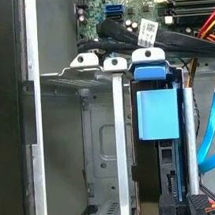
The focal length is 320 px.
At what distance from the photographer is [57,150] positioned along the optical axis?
0.254m

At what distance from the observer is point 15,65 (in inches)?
6.30

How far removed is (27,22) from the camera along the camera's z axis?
0.164 m

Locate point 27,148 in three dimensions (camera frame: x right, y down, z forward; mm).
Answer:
(-39, 20, 166)

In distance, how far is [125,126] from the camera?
171 mm

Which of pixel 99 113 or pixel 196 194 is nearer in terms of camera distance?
pixel 196 194

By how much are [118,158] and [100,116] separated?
157 mm

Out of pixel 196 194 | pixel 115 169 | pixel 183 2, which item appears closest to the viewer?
pixel 196 194

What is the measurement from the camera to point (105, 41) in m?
0.259

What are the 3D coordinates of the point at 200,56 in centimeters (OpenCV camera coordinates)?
(7.1, -3.9, 23.2)

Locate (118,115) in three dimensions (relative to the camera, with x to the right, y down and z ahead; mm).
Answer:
(6, 4, 170)

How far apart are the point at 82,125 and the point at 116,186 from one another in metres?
0.070

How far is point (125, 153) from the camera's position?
169mm

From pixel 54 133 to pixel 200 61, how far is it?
154 mm

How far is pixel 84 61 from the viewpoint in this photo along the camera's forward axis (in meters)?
0.169

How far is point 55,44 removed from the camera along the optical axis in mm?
251

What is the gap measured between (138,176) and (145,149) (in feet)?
0.049

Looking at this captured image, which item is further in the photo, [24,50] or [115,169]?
[115,169]

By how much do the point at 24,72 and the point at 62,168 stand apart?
11.6cm

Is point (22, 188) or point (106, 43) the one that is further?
point (106, 43)

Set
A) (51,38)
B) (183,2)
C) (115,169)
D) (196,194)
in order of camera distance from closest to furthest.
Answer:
(196,194)
(51,38)
(183,2)
(115,169)

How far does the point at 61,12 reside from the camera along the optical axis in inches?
10.61

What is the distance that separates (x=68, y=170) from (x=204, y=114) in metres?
0.139
